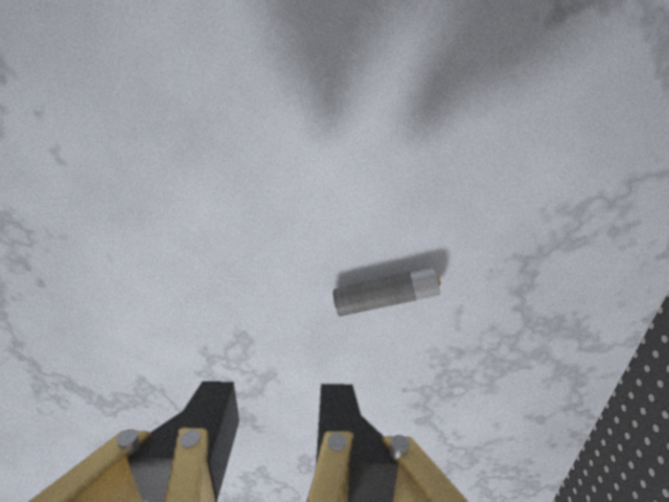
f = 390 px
[request] Measure the sideways offset of the battery from the jaws.
[reply] Right 0.040m.
[request] Determine if the end effector, advanced 0.17m along its pointing direction, would still be short of the spot at x=604, y=328.
[reply] No.
[request] Along the line the hand is pointing, how far ahead of the fingertips does the battery lie?
[reply] 0.071m.
[request] From fingertips to the spot at x=661, y=36, what's the distance?
[reply] 0.182m.
[request] Distance the end effector must still advance to draw level with the spot at x=530, y=428?
[reply] 0.084m.
[request] Looking through the gripper camera, what's the vertical distance between the gripper's aim line and the spot at x=530, y=428?
[reply] Down 0.116m.
[request] Give the horizontal offset in the image from the fingertips to the spot at x=604, y=328.
[reply] Right 0.156m.
[request] Would you say the spot at x=530, y=428 is left or right of the gripper?
[reply] Right.
